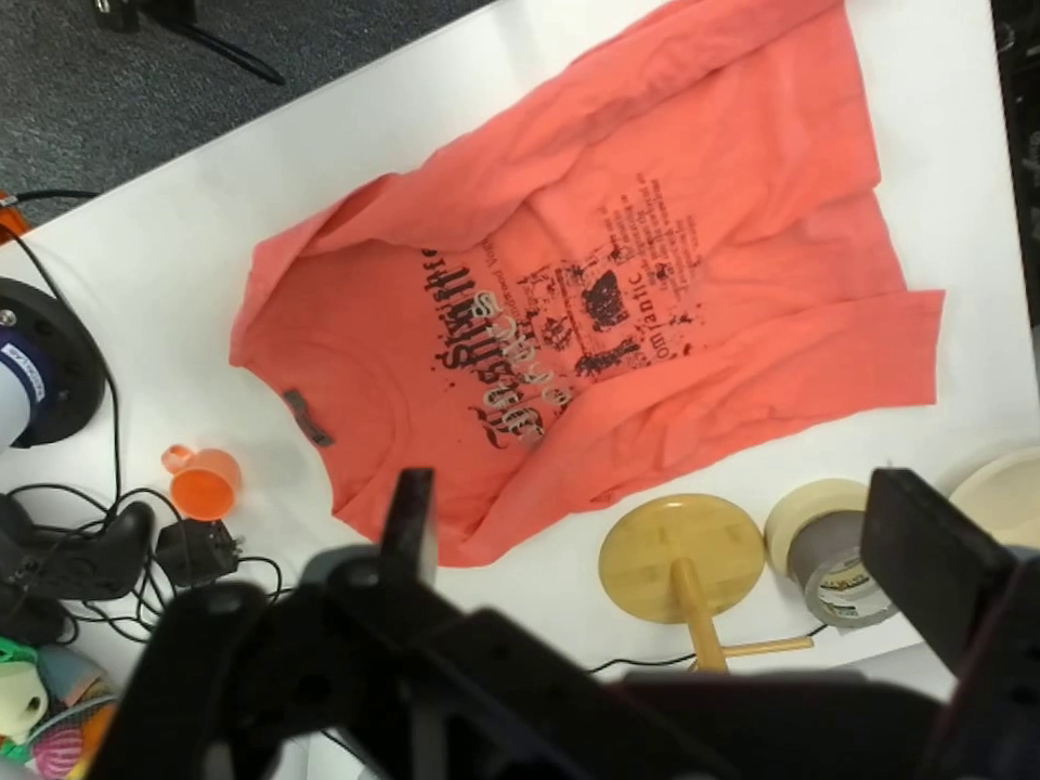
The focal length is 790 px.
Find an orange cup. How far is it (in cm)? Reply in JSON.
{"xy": [203, 469], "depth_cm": 71.2}
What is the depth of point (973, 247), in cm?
64.9
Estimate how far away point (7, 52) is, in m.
1.279
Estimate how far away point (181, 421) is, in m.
0.726
